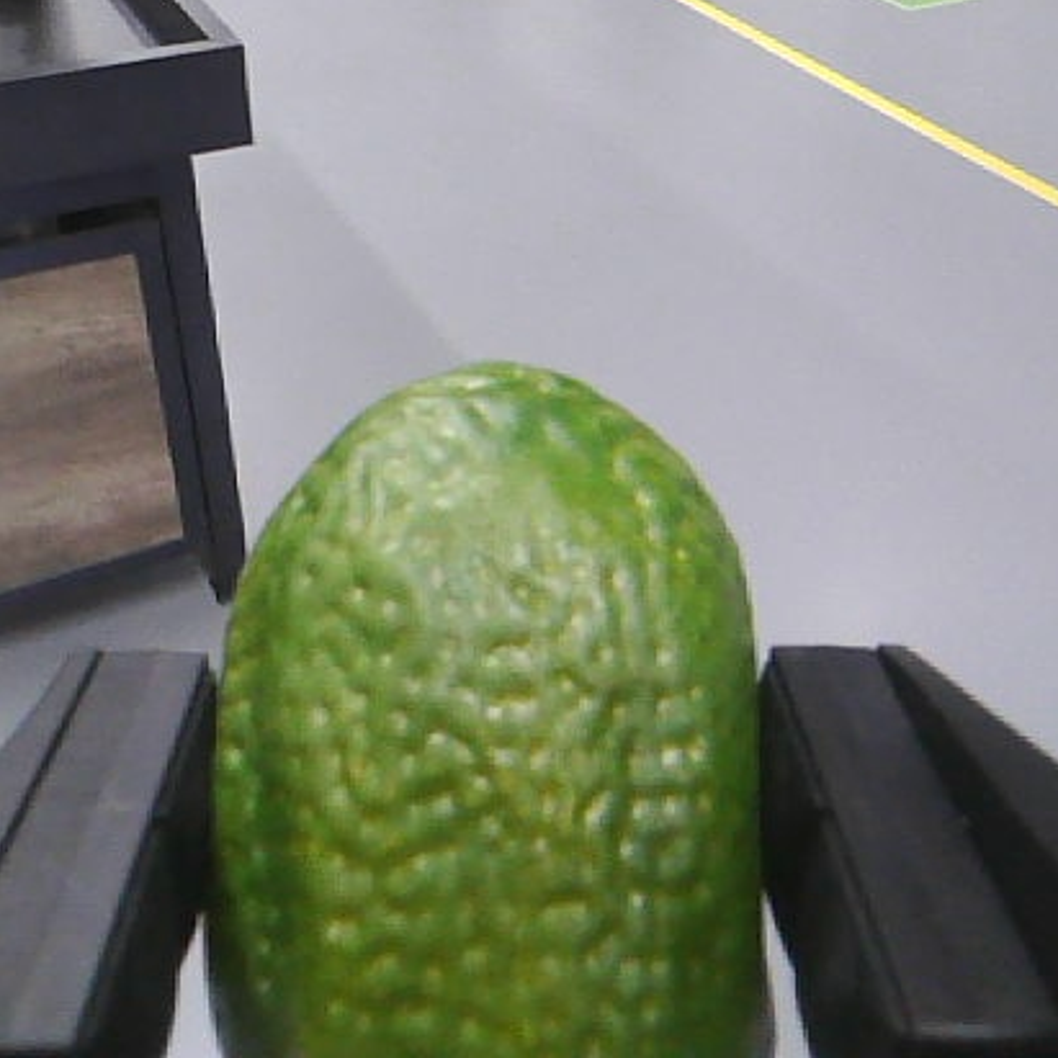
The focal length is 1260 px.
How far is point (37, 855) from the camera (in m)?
0.087
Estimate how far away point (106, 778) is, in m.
0.097
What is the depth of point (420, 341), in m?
2.147
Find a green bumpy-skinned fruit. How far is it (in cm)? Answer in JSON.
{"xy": [485, 734], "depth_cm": 10.1}
